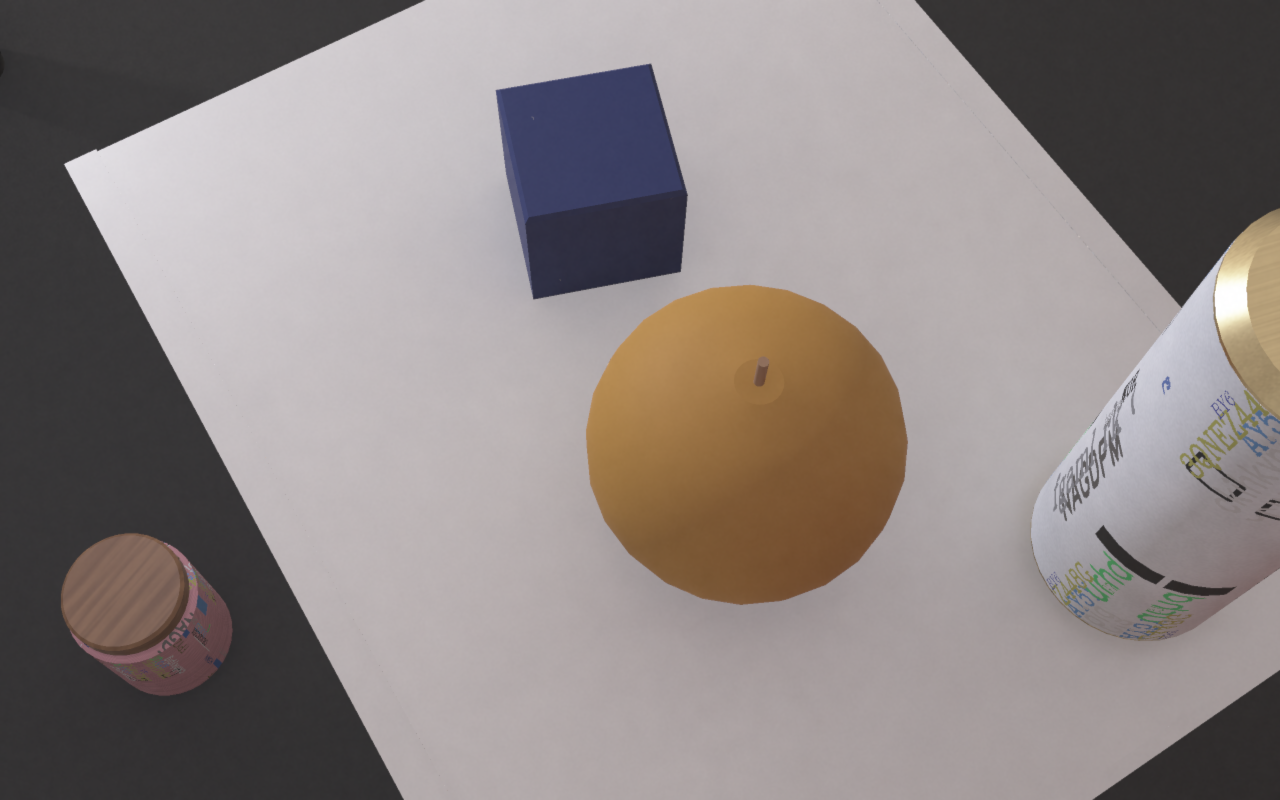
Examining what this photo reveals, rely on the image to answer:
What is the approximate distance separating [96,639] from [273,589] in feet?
0.48

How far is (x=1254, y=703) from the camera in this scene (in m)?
0.93

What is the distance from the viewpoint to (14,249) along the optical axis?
3.452 feet

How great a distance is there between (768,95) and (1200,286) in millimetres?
189

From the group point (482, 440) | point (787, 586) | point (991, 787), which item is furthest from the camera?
point (482, 440)

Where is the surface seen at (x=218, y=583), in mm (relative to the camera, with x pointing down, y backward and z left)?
(123, -949, 283)

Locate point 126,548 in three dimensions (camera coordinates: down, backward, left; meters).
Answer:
(0.089, -0.843, 0.306)

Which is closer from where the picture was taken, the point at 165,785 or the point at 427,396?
the point at 427,396

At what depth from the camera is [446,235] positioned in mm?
412

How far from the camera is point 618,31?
44.4 centimetres

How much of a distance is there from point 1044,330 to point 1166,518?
0.11 meters

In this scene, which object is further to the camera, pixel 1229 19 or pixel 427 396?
pixel 1229 19

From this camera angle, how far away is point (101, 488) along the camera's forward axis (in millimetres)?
976

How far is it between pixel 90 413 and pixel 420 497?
702mm

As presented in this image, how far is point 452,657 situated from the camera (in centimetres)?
36.1

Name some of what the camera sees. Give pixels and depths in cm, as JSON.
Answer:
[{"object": "block", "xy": [593, 180], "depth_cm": 37.0}]

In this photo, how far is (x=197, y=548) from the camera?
37.76 inches

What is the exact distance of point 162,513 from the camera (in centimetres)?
96.9
